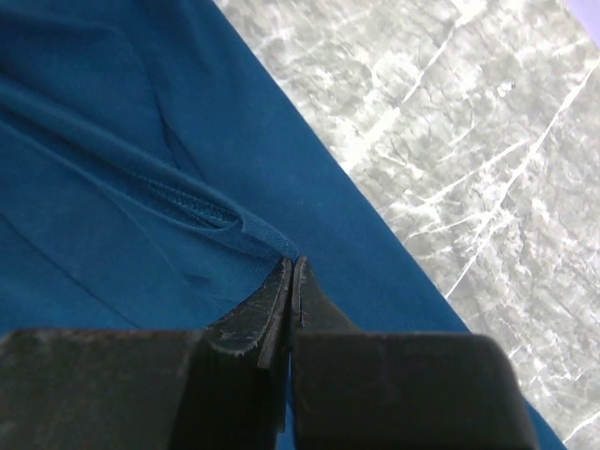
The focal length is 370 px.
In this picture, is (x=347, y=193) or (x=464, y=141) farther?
(x=464, y=141)

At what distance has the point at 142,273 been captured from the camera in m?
0.20

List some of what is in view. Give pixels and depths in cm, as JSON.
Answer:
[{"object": "cloth", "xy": [112, 142], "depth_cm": 19.8}]

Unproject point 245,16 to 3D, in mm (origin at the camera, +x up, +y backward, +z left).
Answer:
(130, -230, 39)

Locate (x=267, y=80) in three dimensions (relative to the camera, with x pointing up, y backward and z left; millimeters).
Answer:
(87, -223, 24)

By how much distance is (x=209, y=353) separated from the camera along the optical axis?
0.129 ft

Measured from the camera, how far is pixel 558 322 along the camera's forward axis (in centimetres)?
26.2

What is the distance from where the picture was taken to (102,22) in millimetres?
206

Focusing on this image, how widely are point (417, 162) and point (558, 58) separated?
0.14 m

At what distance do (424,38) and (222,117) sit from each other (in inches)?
5.97

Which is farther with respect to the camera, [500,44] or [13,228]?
[500,44]

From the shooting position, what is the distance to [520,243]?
0.851ft

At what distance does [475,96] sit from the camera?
25.9cm

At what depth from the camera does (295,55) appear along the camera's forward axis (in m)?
0.23

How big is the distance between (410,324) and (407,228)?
62 millimetres

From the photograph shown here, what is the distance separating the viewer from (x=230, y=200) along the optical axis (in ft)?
0.67

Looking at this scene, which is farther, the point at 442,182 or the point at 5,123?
the point at 442,182

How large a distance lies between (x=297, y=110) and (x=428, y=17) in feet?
0.39
